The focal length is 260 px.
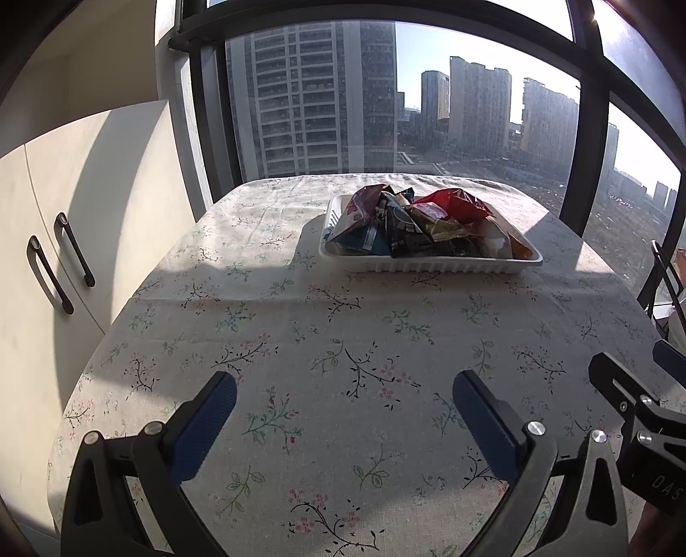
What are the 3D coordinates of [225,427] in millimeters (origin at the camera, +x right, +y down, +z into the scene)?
(-78, 87, 147)

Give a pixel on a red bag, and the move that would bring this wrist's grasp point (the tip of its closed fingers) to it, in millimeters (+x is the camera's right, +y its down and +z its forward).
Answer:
[454, 201], offset (129, -146, 141)

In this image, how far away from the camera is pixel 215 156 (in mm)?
521

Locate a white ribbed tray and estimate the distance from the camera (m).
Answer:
(433, 266), 0.254 m

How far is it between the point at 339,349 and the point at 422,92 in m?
0.65

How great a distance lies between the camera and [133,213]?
0.34 meters

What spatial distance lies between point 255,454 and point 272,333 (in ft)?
0.34

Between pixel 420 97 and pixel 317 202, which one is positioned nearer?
pixel 317 202

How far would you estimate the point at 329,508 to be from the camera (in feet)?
0.36

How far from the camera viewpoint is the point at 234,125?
551 millimetres

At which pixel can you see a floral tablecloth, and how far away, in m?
(299,325), 0.218 m

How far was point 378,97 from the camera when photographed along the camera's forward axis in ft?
1.67

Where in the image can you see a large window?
[386, 99]

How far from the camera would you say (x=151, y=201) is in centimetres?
38.1

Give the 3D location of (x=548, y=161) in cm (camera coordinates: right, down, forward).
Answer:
(62.1, -40.9, 53.3)

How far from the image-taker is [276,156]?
24.41 inches

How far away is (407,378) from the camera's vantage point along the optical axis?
0.17m

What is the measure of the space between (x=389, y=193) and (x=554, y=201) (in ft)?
2.41

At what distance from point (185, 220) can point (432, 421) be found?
2.013ft

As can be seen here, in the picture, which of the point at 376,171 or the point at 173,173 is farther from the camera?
the point at 376,171

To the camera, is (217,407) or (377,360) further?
(377,360)
